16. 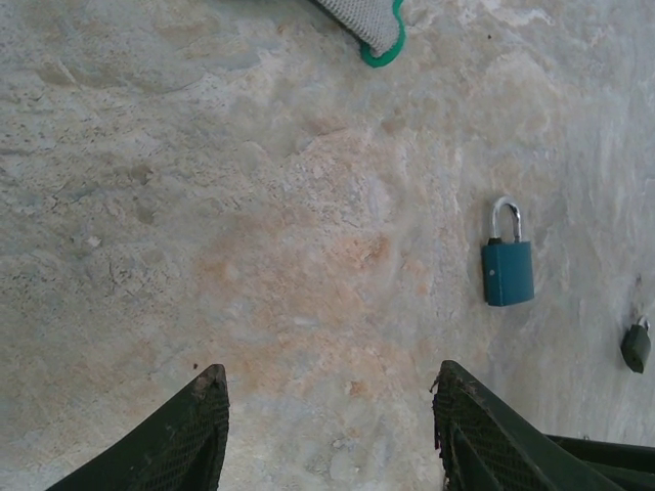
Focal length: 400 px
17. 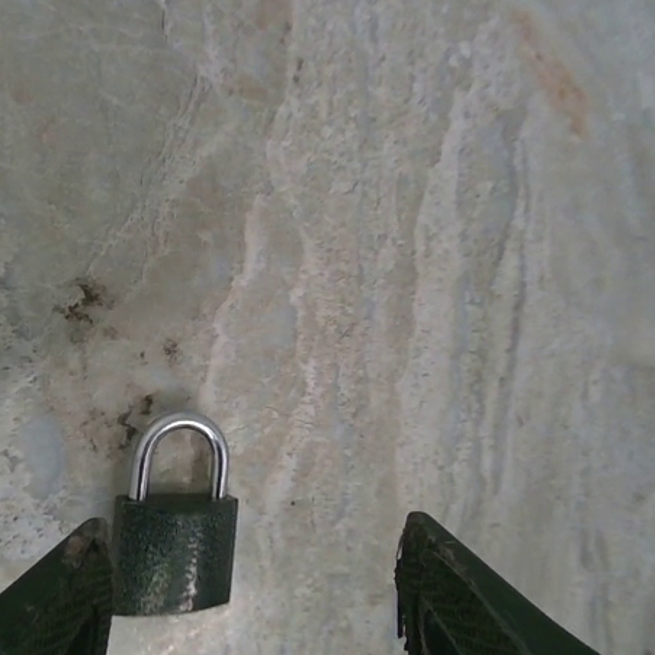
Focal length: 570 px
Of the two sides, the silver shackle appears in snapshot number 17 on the left.
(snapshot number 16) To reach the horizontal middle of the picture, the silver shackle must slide left.
